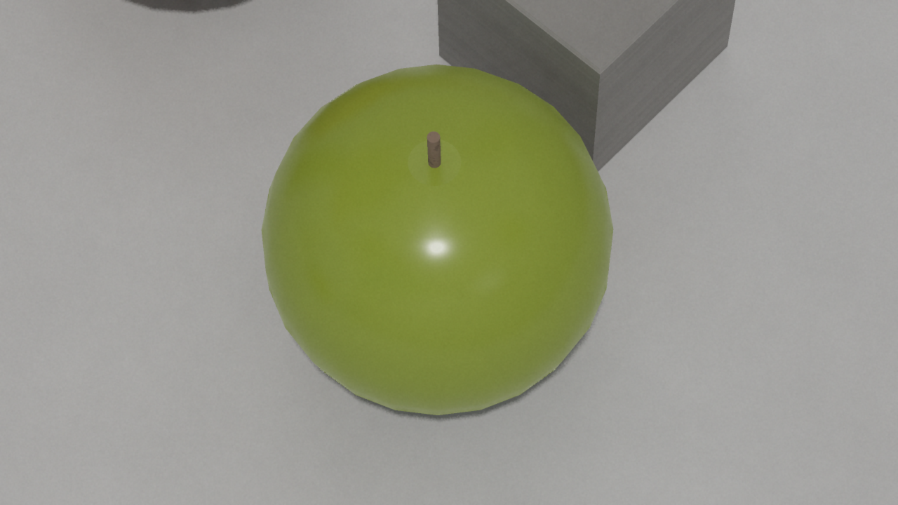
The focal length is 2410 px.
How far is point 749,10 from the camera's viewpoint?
0.561 metres

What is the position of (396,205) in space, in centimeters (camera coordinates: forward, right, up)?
(46.6, -1.0, 0.9)

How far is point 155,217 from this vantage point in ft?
1.767

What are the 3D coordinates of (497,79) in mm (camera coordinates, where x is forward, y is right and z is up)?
(489, 10, 35)

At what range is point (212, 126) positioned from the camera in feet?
1.801

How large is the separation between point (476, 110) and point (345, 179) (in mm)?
29

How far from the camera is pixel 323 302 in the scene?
0.473 meters

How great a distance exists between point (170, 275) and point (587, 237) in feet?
0.343

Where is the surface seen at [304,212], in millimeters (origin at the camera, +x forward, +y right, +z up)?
(474, -28, 8)

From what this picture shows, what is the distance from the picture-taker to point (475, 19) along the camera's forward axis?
0.527 m

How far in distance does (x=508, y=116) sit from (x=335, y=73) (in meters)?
0.087

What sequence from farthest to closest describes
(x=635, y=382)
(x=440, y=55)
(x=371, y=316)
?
1. (x=440, y=55)
2. (x=635, y=382)
3. (x=371, y=316)

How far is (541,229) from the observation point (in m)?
0.469

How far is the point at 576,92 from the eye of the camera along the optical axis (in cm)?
51.5

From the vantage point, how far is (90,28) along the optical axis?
561 mm

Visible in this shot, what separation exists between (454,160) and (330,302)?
3.7 cm

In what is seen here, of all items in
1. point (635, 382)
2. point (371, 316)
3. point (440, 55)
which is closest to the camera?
point (371, 316)

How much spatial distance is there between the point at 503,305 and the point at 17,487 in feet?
0.387

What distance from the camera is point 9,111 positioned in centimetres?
55.1

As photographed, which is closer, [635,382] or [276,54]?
[635,382]

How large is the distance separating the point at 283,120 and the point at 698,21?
3.83 inches
